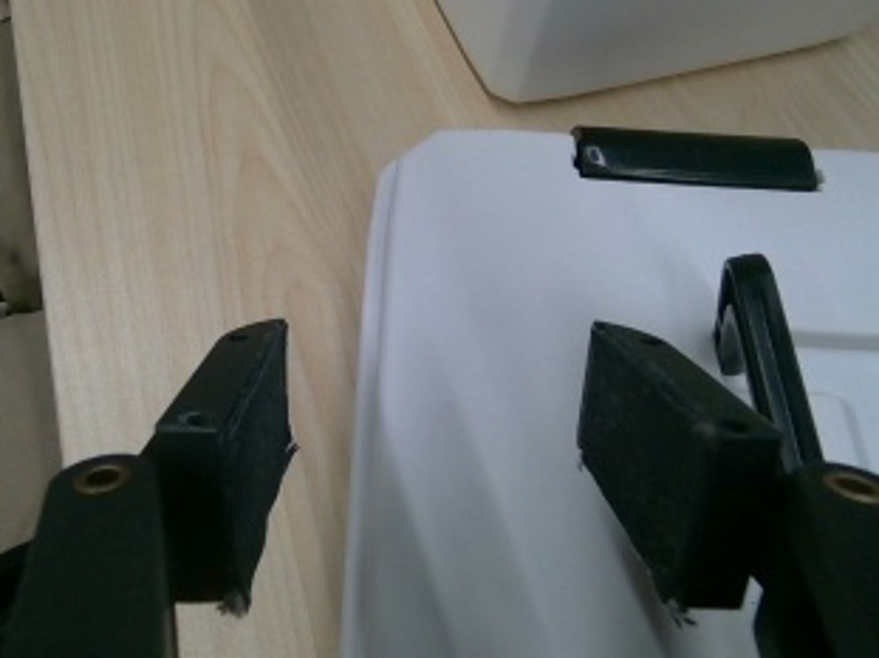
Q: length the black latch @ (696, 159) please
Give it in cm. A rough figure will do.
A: Around 7 centimeters.
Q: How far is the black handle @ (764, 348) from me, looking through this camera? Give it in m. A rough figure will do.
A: Around 0.09 meters.
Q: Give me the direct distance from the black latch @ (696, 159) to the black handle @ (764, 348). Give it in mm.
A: Around 98 millimeters.
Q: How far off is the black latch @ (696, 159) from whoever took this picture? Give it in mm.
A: Around 170 millimeters.
